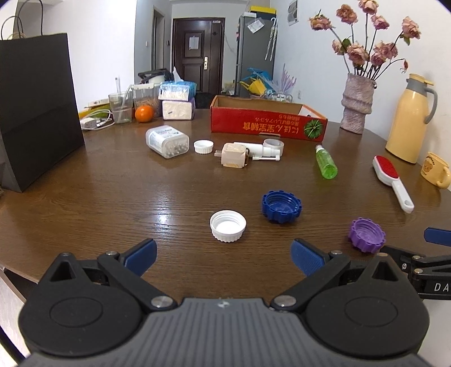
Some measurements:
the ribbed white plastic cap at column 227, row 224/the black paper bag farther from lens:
the black paper bag
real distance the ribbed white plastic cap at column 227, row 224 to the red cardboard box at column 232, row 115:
14.4in
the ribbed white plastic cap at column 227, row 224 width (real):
1.6in
